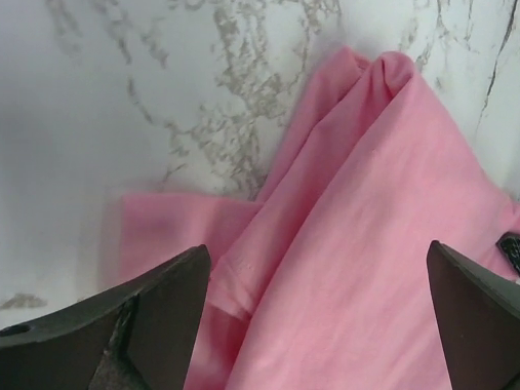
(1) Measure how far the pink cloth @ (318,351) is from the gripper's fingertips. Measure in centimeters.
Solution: Around 7.3 centimeters, I'd say.
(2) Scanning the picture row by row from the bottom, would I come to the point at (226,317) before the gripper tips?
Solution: Yes.
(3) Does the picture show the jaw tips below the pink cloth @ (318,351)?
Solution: No.
